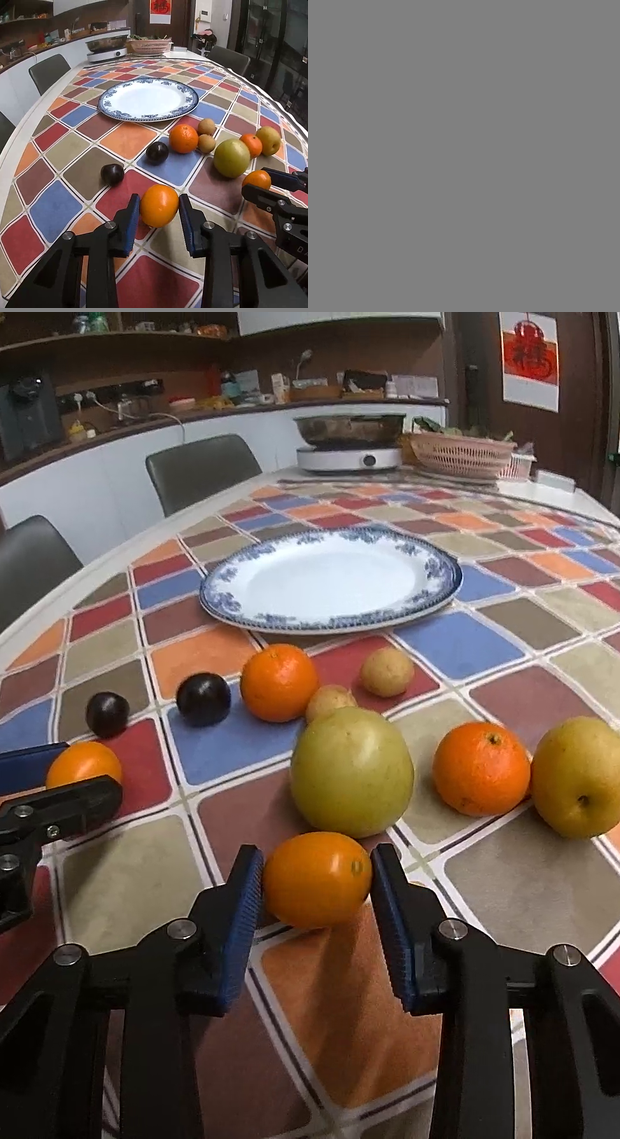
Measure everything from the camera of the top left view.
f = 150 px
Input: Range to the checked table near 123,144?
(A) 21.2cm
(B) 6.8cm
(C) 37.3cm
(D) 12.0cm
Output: (A)
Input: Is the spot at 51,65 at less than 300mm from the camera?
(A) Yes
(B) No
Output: (B)
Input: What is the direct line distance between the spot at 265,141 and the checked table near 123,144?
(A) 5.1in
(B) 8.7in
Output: (B)
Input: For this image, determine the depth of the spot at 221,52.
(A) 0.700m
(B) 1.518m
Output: (A)
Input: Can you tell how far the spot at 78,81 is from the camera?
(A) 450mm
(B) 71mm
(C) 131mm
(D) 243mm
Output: (A)
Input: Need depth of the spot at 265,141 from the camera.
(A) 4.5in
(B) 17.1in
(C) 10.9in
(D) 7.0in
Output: (D)
